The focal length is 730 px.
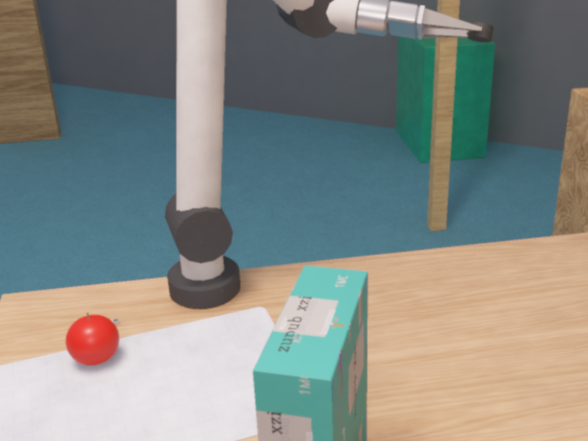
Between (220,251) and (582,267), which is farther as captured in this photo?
(582,267)

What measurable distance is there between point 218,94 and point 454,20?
13.11 inches

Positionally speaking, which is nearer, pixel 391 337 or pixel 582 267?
pixel 391 337

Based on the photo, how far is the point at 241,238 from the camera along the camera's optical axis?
263.4cm

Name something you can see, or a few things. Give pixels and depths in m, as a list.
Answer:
- cap (482, 33): 0.965 m

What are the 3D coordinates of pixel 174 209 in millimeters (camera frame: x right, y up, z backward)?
(-155, 14, -956)

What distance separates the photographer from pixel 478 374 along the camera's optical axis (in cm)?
82.7

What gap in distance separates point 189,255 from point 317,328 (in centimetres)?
40.6

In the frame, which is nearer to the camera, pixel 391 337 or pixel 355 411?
pixel 355 411

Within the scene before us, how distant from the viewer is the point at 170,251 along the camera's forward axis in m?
2.566

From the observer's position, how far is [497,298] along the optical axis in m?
0.967

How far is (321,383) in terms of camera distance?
0.511m

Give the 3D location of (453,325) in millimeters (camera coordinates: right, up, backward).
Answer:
(202, -134, -915)

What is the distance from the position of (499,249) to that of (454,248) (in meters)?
0.067

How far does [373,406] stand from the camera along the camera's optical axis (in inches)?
31.04

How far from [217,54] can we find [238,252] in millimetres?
1712

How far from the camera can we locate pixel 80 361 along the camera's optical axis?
0.853m

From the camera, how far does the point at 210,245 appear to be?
0.942 m
